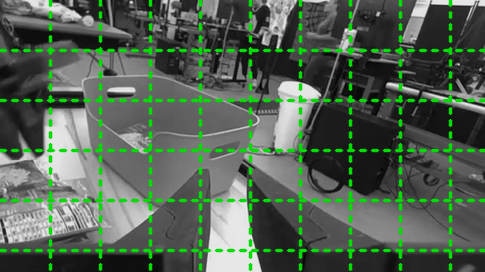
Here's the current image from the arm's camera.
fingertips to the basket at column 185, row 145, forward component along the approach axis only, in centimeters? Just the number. 23.3
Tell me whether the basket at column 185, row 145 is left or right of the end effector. left
